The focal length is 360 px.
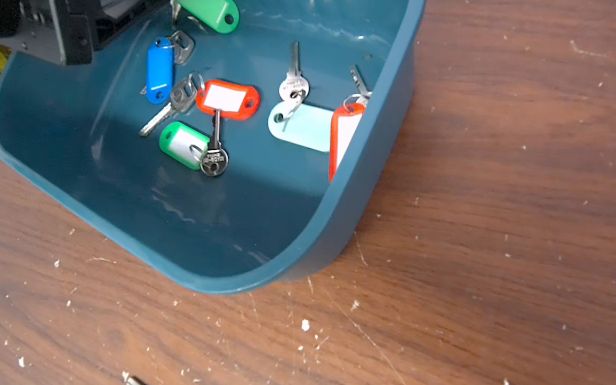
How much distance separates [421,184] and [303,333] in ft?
0.307

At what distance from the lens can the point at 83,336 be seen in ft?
0.768

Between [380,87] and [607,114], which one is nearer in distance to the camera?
[380,87]

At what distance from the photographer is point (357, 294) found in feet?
0.590

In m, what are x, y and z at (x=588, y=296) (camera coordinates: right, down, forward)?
(0.114, 0.040, 0.148)

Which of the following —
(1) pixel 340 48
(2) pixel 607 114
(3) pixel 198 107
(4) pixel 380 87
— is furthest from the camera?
(3) pixel 198 107

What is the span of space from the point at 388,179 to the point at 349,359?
3.43 inches

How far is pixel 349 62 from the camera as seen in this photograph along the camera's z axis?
22.1 cm

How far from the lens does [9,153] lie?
0.205 m

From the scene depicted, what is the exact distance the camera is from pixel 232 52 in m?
0.260

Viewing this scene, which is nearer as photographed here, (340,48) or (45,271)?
(340,48)

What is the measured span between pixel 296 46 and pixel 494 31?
113mm

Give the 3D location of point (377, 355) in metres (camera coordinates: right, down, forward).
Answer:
(0.033, 0.073, 0.168)

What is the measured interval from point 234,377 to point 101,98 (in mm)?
223

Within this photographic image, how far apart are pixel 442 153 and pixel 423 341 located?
0.087 m

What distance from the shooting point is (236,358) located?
0.192m

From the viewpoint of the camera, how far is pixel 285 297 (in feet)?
0.630

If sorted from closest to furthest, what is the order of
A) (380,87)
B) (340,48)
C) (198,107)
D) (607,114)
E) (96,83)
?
(380,87) → (607,114) → (340,48) → (198,107) → (96,83)

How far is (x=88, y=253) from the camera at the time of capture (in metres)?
0.256

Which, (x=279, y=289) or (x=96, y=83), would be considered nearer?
(x=279, y=289)

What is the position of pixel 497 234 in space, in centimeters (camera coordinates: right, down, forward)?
(8.7, 1.8, 16.6)

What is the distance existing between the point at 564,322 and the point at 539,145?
0.074 m

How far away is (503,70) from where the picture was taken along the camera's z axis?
190 mm
